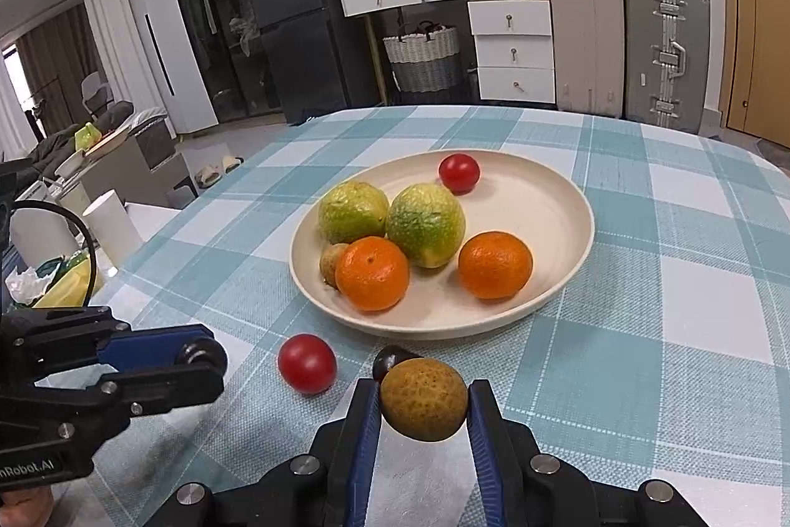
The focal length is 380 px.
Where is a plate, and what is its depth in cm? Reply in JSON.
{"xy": [523, 198], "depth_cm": 28.8}
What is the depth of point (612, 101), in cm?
142.6
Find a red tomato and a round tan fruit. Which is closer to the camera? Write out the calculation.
Red tomato: at (308, 364), depth ~ 18.2 cm
Round tan fruit: at (423, 396), depth ~ 11.2 cm
Compare the depths: 11.2 < 18.2
Answer: round tan fruit
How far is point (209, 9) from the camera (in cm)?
180.7
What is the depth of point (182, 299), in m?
0.281
